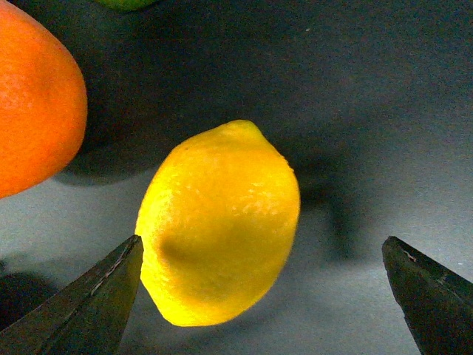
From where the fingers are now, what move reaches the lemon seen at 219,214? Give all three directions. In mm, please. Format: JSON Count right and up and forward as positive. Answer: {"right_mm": -14, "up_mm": 11, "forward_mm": 4}
